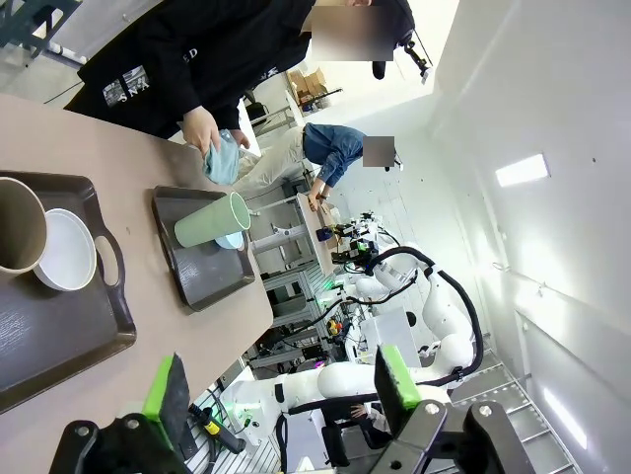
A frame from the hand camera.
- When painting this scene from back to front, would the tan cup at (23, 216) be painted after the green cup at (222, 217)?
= yes
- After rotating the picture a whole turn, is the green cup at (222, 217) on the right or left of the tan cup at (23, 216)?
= right
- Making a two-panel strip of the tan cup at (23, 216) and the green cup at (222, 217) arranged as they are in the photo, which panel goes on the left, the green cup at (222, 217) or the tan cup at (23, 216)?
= the tan cup
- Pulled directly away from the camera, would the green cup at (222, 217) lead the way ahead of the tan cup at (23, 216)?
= yes
